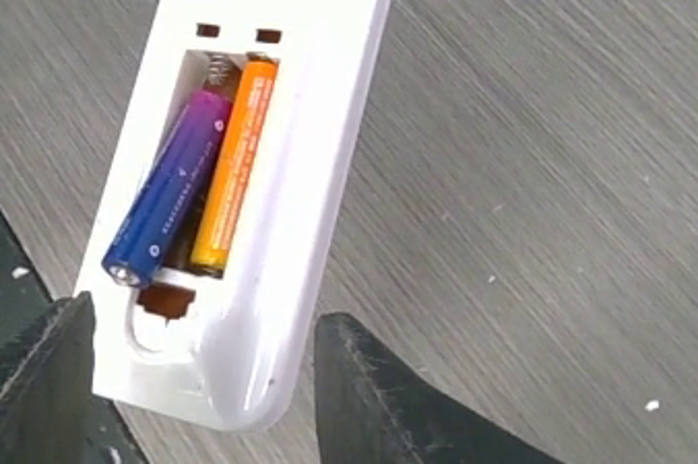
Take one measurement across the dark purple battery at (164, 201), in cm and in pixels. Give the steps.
Physical size: about 4.3 cm
Edges: (121, 283), (222, 95)
Size in the image = sqrt((222 - 121)^2 + (283 - 95)^2) = 213 px
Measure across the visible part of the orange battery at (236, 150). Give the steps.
Physical size: about 4.5 cm
Edges: (204, 273), (261, 58)
Size in the image = sqrt((261 - 204)^2 + (273 - 58)^2) = 222 px
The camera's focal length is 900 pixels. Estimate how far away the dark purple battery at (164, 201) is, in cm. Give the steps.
Distance from the camera = focal length * physical size / size in the image = 900 * 4.3 / 213 = 18.2 cm
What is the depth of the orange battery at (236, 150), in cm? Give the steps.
Distance from the camera = focal length * physical size / size in the image = 900 * 4.5 / 222 = 18.2 cm
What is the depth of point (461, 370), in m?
0.383
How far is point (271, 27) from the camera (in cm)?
18.0
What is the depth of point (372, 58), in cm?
18.3
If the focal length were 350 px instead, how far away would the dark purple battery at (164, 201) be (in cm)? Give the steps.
Distance from the camera = focal length * physical size / size in the image = 350 * 4.3 / 213 = 7.1 cm
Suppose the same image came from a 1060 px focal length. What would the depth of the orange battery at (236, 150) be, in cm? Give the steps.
Distance from the camera = focal length * physical size / size in the image = 1060 * 4.5 / 222 = 21.5 cm
